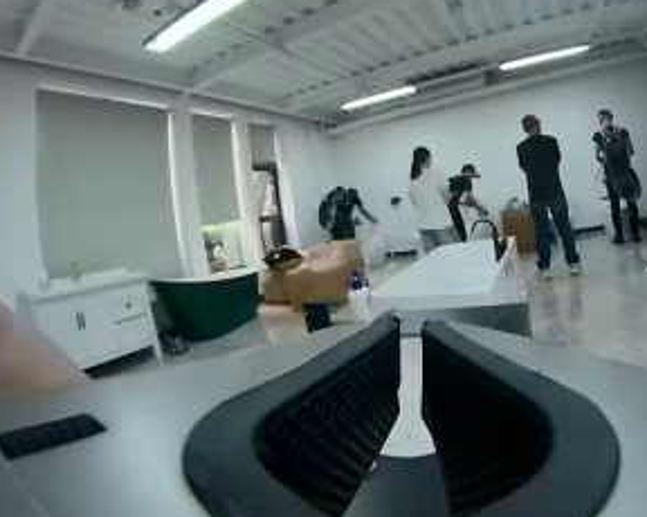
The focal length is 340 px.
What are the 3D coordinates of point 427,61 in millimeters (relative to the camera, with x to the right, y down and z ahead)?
(1235, -2418, 3568)

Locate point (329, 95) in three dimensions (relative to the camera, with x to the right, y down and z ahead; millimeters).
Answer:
(2, -2238, 4394)

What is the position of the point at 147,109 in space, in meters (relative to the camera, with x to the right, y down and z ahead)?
(-2.094, -1.548, 3.572)

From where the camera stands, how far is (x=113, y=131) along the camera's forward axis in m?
3.317

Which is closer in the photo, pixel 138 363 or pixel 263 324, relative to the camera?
pixel 138 363

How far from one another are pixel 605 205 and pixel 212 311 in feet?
16.656

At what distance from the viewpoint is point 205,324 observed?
3440 mm

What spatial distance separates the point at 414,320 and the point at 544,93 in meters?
4.480

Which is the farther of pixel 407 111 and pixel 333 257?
pixel 407 111

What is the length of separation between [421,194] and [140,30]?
2.995 m

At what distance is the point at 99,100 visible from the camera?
313.0cm

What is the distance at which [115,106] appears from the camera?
3285mm

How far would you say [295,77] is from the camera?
13.288 ft

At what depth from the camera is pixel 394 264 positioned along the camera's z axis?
5.314m

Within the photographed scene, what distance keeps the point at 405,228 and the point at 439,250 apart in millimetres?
2437

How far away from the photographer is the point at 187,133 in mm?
3927

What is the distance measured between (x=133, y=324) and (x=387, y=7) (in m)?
3.469

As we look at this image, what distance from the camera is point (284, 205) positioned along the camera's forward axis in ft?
16.835

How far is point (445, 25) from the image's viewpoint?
9.324 ft

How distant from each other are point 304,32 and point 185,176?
2.212 m

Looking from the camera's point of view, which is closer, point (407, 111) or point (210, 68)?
point (210, 68)
